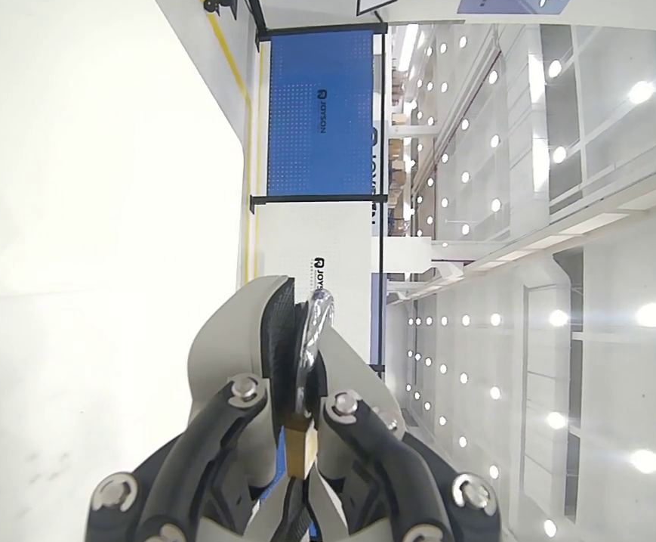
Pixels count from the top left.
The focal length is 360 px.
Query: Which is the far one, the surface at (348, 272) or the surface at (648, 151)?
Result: surface at (648, 151)
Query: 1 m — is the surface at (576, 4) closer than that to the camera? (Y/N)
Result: N.
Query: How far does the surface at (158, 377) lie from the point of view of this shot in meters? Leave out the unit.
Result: 0.33
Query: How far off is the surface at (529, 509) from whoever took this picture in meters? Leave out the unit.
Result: 6.20
